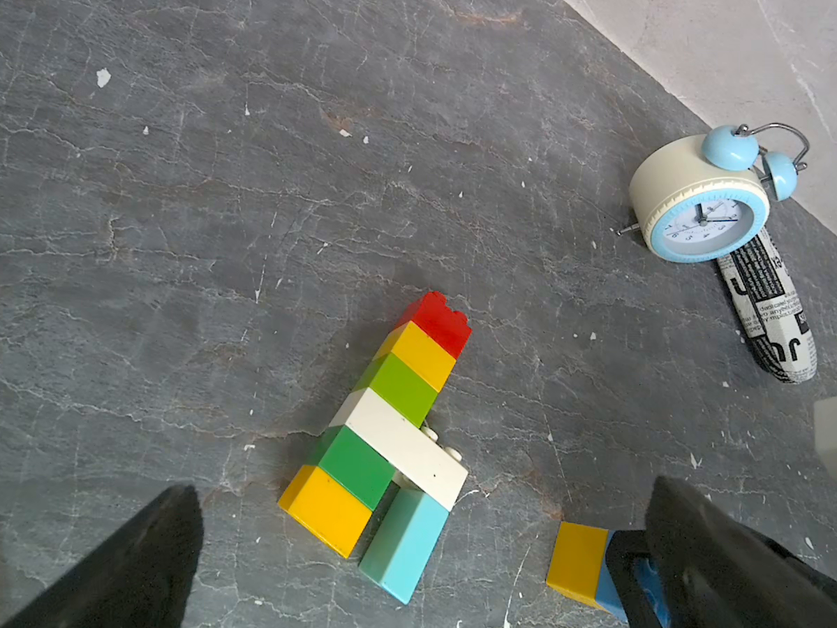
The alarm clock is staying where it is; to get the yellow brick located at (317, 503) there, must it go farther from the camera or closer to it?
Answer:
farther
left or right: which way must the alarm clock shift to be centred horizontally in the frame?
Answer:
left
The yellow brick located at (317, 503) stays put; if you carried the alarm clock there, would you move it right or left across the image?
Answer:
left
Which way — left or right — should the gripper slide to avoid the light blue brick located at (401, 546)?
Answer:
right
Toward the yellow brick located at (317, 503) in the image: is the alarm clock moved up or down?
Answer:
down
